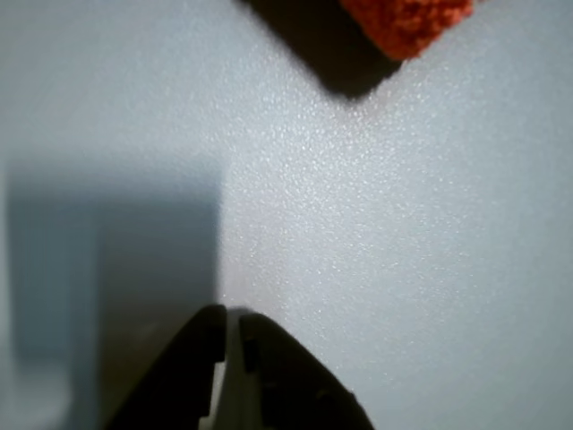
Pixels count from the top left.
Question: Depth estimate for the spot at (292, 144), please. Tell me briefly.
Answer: 8.9 centimetres or so.

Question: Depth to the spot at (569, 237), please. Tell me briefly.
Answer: I'd estimate 9.6 centimetres.

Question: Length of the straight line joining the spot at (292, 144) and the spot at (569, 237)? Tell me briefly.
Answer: Best guess: 9.2 centimetres.

